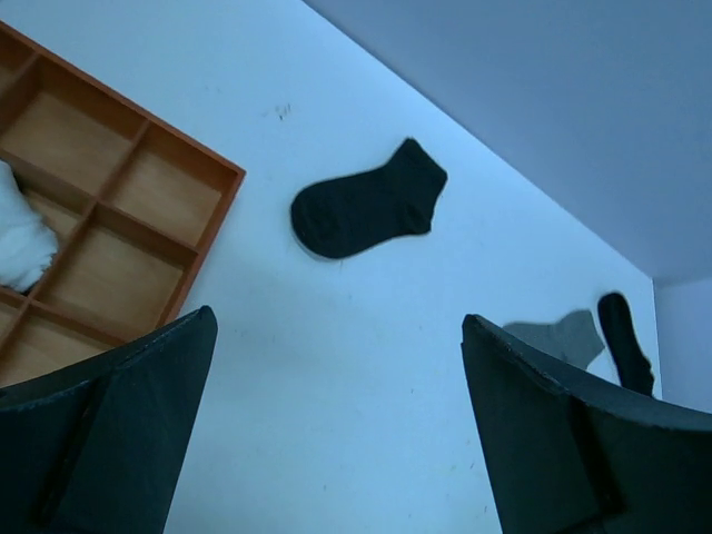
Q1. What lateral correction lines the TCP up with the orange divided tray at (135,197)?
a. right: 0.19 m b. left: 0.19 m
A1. b

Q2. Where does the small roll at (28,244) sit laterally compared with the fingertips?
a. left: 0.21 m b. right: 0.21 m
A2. a

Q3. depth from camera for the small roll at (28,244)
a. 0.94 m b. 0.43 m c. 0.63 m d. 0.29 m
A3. d

